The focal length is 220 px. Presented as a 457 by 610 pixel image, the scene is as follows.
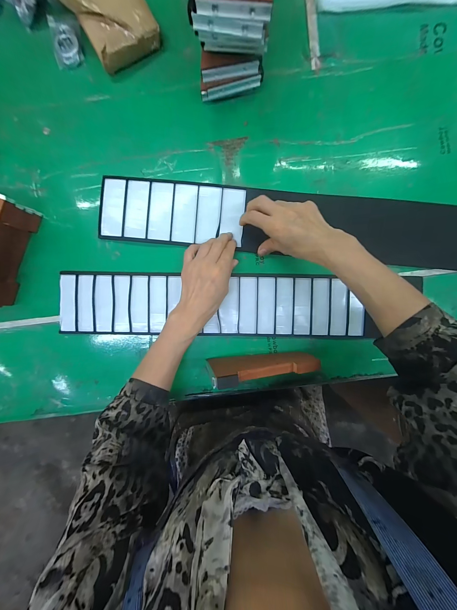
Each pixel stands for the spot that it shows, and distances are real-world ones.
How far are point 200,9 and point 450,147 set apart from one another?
0.39 meters

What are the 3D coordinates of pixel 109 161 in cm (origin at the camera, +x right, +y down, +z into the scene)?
(-19.0, -22.7, 35.5)

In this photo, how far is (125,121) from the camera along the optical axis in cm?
35.2

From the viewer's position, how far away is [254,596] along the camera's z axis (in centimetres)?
14.7

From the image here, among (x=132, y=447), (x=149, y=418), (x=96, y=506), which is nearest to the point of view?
(x=96, y=506)

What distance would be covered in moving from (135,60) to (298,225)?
14.23 inches

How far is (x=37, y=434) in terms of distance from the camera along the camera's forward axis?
1099mm

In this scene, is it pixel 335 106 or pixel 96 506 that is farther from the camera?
pixel 335 106

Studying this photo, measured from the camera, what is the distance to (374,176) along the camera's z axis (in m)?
0.35

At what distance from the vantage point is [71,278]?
351 millimetres

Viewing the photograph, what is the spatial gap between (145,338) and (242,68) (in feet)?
1.36

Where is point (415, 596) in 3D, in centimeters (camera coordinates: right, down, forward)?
(11.4, 17.8, 13.6)

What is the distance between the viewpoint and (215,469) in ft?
0.69

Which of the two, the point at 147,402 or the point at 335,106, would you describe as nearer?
the point at 147,402

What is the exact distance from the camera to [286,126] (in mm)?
345

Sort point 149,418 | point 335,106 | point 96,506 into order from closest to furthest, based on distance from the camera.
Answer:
point 96,506, point 149,418, point 335,106

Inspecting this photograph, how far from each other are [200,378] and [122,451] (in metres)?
0.14

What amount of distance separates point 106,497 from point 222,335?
224mm

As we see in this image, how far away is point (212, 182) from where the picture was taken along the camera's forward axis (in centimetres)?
34.7

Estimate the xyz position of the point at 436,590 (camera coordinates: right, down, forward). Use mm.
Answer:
(125, 171, 134)

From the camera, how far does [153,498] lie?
9.19 inches

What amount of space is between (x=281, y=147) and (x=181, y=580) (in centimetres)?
48.6

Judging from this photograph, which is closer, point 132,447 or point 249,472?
point 249,472
